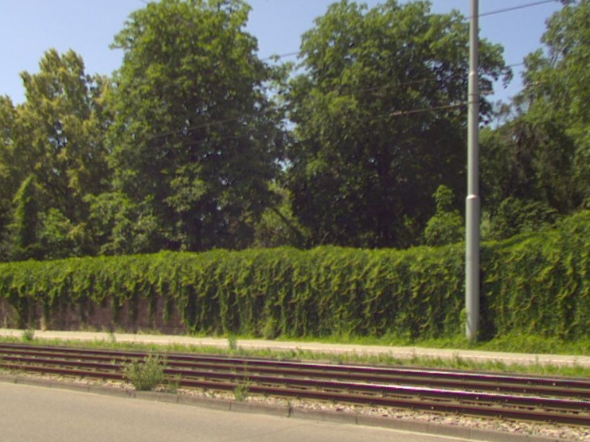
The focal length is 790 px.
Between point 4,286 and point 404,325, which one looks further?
point 4,286

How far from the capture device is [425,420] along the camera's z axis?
9.57 meters

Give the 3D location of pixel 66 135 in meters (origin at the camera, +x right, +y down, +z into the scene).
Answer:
(-12.56, -4.59, 42.93)

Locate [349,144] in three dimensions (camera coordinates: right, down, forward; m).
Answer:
(2.06, -2.86, 31.61)

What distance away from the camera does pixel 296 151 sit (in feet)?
111

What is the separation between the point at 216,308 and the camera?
27231 millimetres

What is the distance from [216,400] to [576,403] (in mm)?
5025

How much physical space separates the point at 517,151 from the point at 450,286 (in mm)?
22963

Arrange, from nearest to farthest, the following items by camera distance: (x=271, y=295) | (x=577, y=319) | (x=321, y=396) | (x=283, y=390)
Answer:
1. (x=321, y=396)
2. (x=283, y=390)
3. (x=577, y=319)
4. (x=271, y=295)

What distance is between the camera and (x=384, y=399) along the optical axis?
12730mm

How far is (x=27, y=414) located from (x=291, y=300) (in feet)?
51.6

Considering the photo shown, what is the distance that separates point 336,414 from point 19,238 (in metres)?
30.1

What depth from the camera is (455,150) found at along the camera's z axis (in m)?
34.3

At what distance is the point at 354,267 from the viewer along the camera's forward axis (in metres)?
24.1

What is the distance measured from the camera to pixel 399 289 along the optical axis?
23.1 m

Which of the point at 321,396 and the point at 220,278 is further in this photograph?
the point at 220,278

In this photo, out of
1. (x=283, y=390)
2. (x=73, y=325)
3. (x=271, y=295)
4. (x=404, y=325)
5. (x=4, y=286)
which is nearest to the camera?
(x=283, y=390)

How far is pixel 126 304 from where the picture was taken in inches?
1178

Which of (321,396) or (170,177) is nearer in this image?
(321,396)

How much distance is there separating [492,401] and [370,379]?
10.9 ft

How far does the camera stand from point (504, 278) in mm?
21446

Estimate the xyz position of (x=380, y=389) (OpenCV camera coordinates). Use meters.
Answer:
(1.39, 2.73, 13.19)

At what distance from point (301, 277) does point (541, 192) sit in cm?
2491
